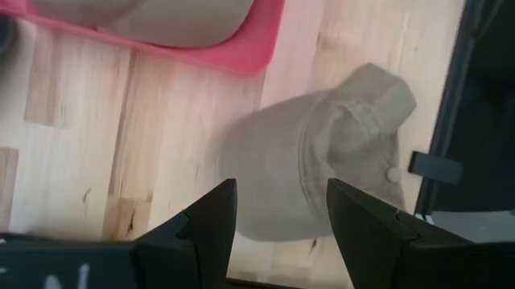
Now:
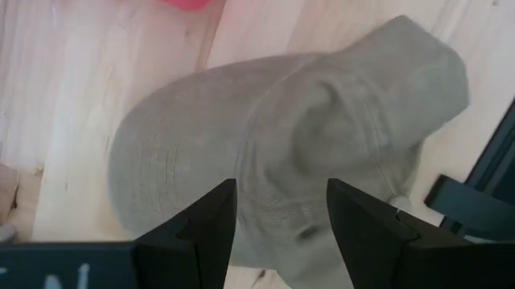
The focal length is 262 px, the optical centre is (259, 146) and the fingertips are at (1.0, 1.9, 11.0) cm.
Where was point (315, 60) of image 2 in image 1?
[328, 94]
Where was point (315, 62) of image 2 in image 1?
[328, 95]
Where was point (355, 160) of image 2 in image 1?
[363, 146]
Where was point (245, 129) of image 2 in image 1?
[299, 139]
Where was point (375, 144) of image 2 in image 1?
[373, 134]
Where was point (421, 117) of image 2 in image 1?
[394, 116]
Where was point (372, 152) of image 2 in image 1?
[372, 139]
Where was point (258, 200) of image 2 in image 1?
[320, 177]
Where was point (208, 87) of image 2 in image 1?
[269, 119]
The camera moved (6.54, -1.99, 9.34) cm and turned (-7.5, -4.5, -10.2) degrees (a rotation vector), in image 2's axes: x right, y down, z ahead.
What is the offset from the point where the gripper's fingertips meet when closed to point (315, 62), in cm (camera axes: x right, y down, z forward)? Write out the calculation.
Match in image 1: (328, 95)
Lens distortion: small
Corrected for the turn = (328, 95) rotated by (7.5, 4.5, 10.2) degrees = (365, 73)
Parallax in x = 365 - 315 = 50 px
Pixels from centre = 365 - 259 = 106 px
Depth = (focal length * move right - pixels from centre * move ahead) / parallax = (262 * 6.54 - 106 * 9.34) / 50 = (1713.48 - 990.04) / 50 = 723.44 / 50 = 14.5 cm
Right of the camera = (x - centre x) * depth / focal length = (315 - 259) * 14.5 / 262 = 3.1 cm
Down from the camera = (y - centre y) * depth / focal length = (62 - 146) * 14.5 / 262 = -4.6 cm
From the fingertips = (right, down, depth) - fingertips = (3.1, -4.6, 14.5) - (1.0, 1.9, 11.0) = (2.1, -6.5, 3.5) cm
Is that point where the fingertips would close? no
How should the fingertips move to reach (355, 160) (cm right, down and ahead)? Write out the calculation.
Match in image 1: (363, 146)
Lens distortion: small
Corrected for the turn = (363, 146) rotated by (7.5, 4.5, 10.2) degrees = (389, 132)
Parallax in x = 389 - 355 = 34 px
Pixels from centre = 389 - 259 = 130 px
Depth = (focal length * move right - pixels from centre * move ahead) / parallax = (262 * 6.54 - 130 * 9.34) / 34 = (1713.48 - 1214.2) / 34 = 499.28 / 34 = 14.7 cm
Right of the camera = (x - centre x) * depth / focal length = (355 - 259) * 14.7 / 262 = 5.4 cm
Down from the camera = (y - centre y) * depth / focal length = (160 - 146) * 14.7 / 262 = 0.8 cm
From the fingertips = (right, down, depth) - fingertips = (5.4, 0.8, 14.7) - (1.0, 1.9, 11.0) = (4.4, -1.1, 3.7) cm
Is that point where the fingertips would close? no
